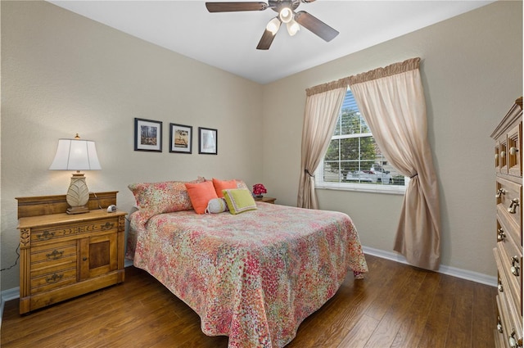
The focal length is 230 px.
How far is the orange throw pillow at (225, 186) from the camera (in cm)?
291.6
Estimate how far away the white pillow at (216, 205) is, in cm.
255.5
